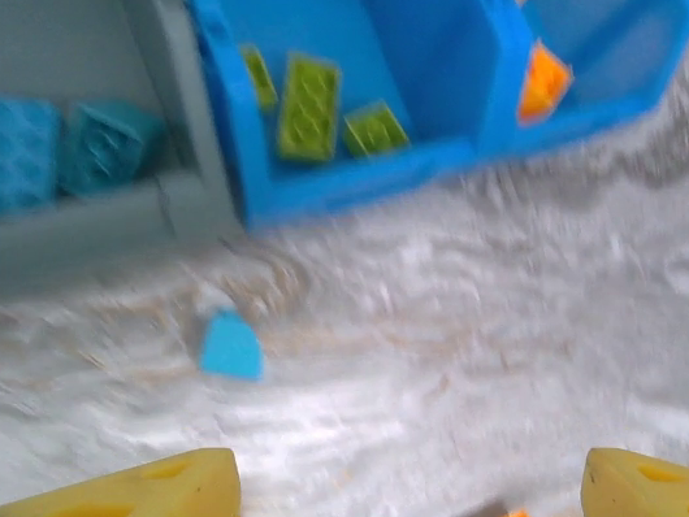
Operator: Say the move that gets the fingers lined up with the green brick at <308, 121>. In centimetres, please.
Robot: Go 6.1 centimetres to the left and 2.8 centimetres up.
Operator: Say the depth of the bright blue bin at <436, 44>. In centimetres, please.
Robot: 30.7 centimetres from the camera.
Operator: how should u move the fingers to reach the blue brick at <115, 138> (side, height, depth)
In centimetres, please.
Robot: Approximately 15.5 centimetres to the left, 2.7 centimetres up and 20.2 centimetres forward.
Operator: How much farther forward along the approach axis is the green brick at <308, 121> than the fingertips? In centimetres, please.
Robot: 25.3 centimetres from the fingertips.
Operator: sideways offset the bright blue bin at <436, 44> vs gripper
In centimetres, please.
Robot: About 1.6 centimetres to the right, I think.
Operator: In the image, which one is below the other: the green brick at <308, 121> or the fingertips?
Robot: The fingertips appear below the green brick at <308, 121> in the image.
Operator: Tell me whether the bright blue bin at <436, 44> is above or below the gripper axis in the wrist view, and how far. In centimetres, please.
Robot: Move 7.1 centimetres up.
